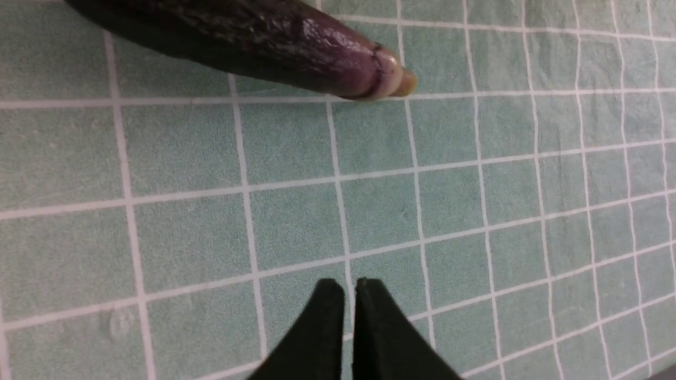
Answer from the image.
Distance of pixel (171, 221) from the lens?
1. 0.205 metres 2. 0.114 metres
1

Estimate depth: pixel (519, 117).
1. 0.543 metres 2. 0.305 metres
2

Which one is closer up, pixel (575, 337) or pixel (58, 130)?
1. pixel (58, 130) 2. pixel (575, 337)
1

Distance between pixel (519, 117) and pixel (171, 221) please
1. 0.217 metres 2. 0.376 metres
1

